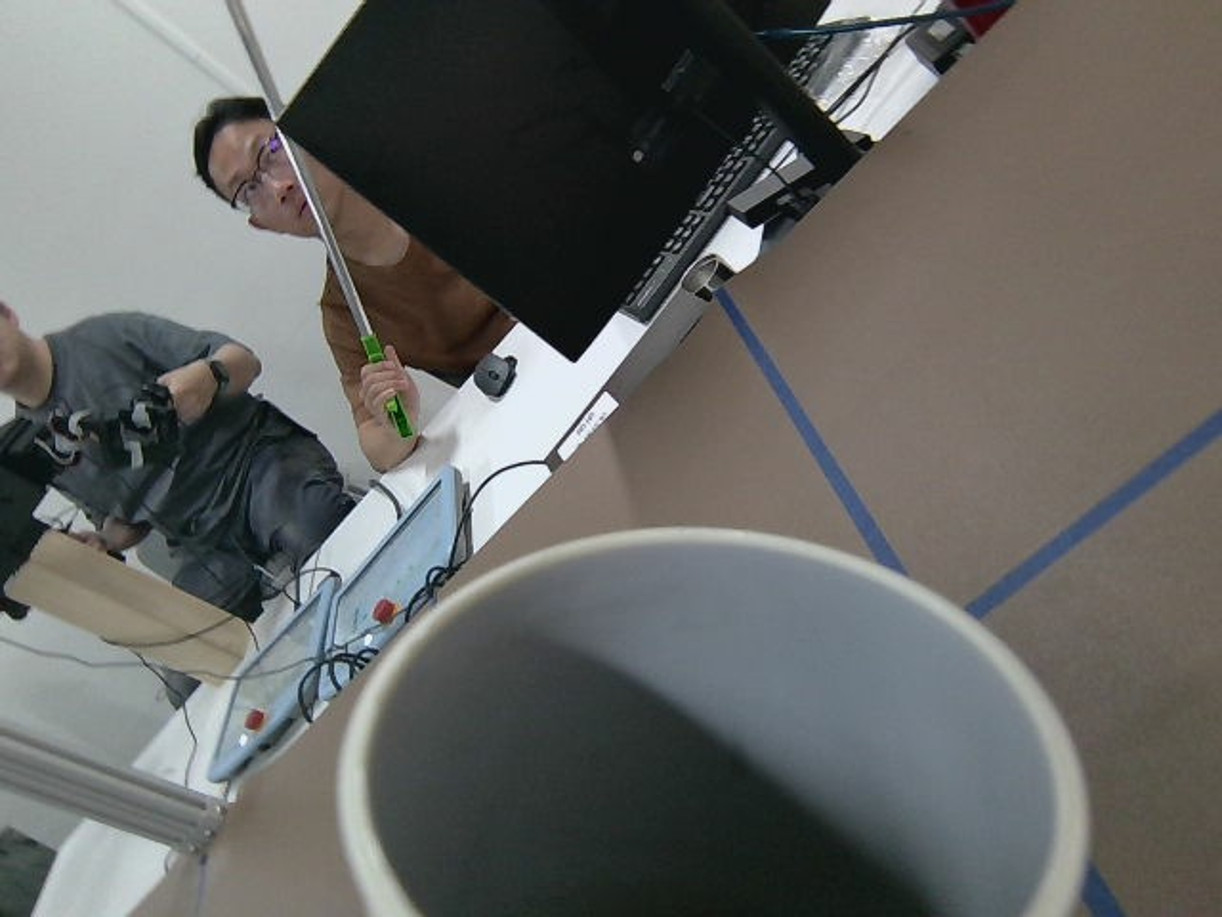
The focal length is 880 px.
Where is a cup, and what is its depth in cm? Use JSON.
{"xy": [655, 721], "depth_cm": 18.2}
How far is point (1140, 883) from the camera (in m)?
0.29
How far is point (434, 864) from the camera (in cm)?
14.4
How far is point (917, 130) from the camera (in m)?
0.65
